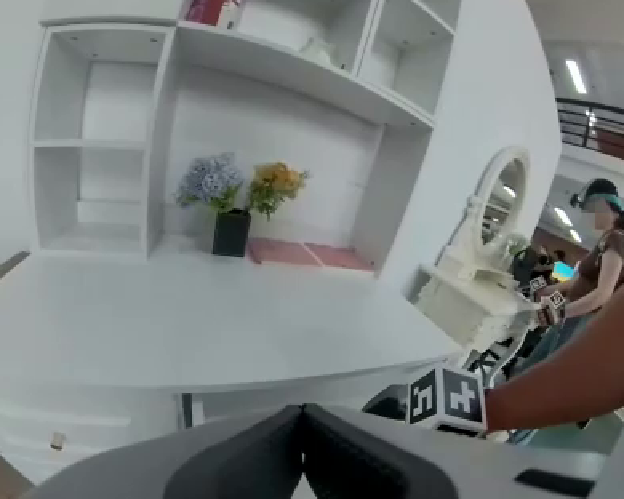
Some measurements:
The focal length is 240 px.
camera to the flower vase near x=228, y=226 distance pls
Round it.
62 cm
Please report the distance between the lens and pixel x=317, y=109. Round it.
77 cm
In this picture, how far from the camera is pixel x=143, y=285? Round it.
41 cm
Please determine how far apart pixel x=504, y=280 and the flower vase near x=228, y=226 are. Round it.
174 cm
